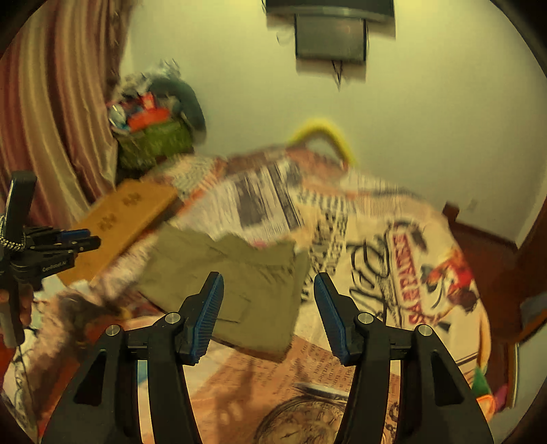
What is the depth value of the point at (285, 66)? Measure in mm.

around 1024 mm

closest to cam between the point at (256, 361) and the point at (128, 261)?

the point at (256, 361)

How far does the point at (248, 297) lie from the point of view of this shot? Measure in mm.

around 294 mm

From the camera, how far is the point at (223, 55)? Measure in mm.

around 1068 mm

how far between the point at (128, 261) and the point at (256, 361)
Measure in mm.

around 315 mm

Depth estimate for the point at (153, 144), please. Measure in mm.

around 1203 mm

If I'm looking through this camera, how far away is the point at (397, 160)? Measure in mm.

around 1144 mm

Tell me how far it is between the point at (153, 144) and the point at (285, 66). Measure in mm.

around 999 mm

